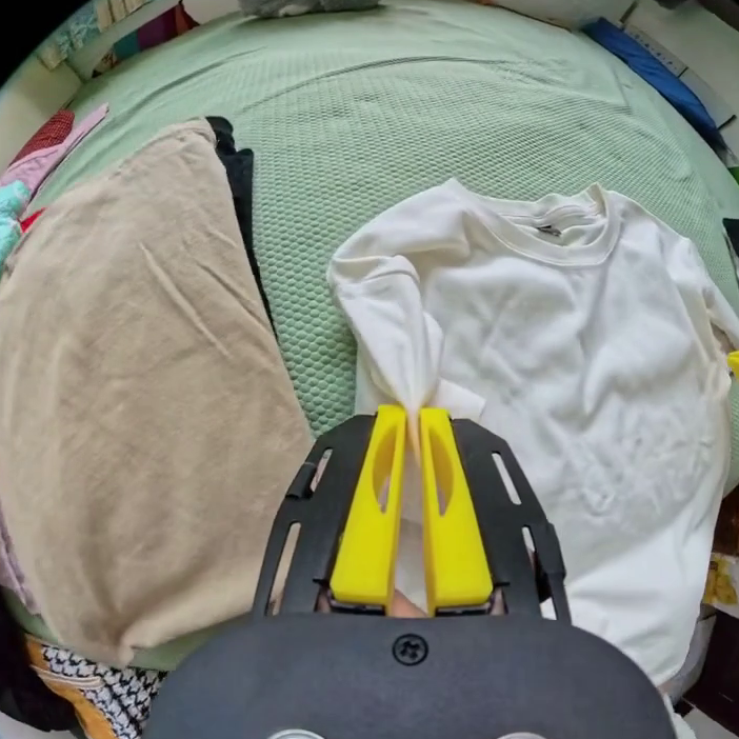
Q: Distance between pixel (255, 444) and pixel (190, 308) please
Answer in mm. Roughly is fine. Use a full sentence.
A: The vector from pixel (255, 444) to pixel (190, 308) has a length of 81 millimeters.
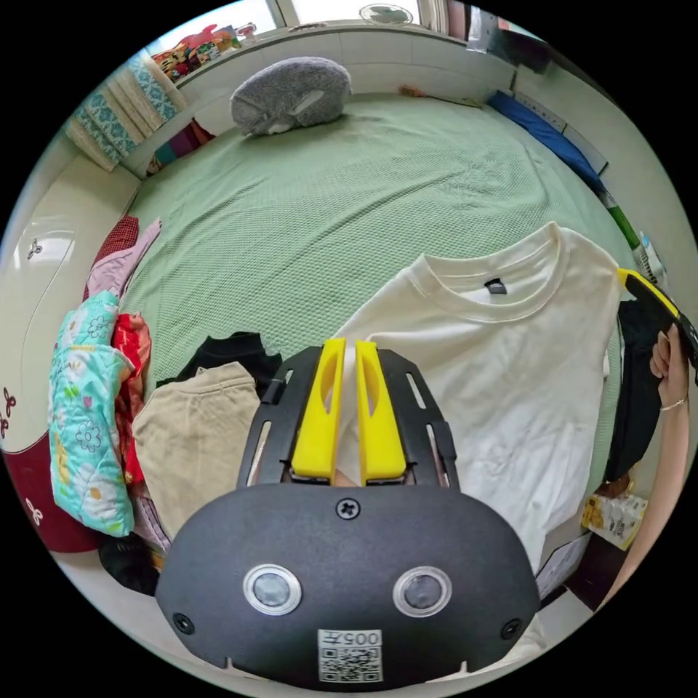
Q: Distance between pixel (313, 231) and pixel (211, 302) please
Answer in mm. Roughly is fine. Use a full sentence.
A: The vector from pixel (313, 231) to pixel (211, 302) has a length of 204 millimeters.
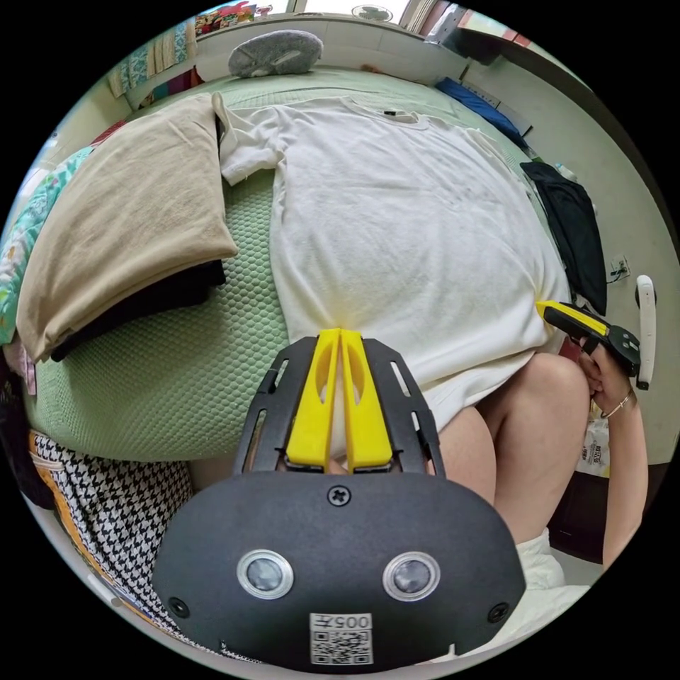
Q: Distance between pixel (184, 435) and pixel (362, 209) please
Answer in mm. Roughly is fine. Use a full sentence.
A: The vector from pixel (184, 435) to pixel (362, 209) has a length of 268 millimeters.
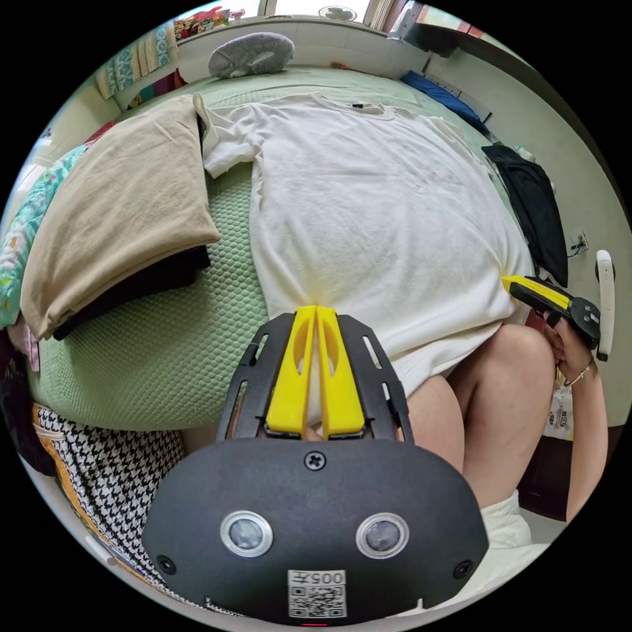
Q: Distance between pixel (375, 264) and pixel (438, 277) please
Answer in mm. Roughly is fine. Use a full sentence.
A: The vector from pixel (375, 264) to pixel (438, 277) has a length of 72 millimeters.
